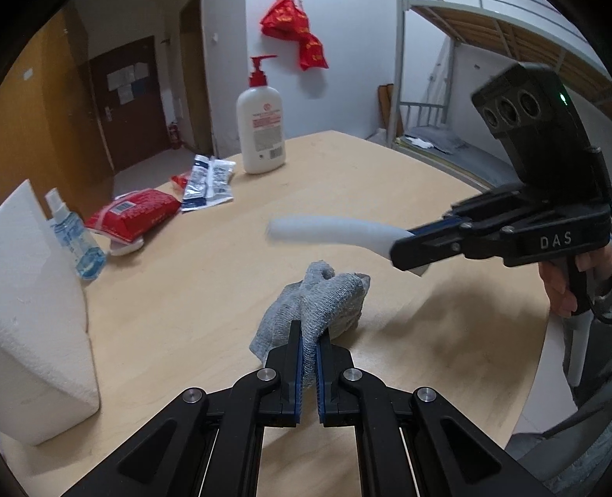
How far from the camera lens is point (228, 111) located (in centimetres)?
160.8

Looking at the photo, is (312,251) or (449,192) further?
(449,192)

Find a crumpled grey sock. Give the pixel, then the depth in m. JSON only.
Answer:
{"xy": [321, 300], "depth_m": 0.103}

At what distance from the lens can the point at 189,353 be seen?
159mm

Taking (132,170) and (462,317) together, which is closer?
(462,317)

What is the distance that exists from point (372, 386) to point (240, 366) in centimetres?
11.7

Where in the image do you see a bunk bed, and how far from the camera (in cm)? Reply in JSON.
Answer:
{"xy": [479, 158], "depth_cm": 134.4}

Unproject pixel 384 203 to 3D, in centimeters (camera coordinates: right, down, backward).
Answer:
(10.6, -6.1, -31.0)

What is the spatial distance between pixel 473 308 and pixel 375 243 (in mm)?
139

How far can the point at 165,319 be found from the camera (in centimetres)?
18.1

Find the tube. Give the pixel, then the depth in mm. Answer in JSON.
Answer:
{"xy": [325, 230], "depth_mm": 136}

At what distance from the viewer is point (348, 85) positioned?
5.518 feet

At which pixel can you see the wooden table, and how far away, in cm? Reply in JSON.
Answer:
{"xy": [189, 306], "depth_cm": 19.2}

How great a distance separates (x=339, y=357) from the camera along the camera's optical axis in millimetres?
88

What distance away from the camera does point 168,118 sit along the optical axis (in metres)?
2.90

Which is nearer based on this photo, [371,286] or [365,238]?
[365,238]

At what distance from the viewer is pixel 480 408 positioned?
11.2 centimetres

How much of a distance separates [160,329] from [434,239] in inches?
8.69

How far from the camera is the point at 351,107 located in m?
1.85

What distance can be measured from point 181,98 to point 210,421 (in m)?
3.40

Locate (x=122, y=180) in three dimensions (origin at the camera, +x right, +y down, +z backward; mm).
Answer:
(-2498, -984, -2479)
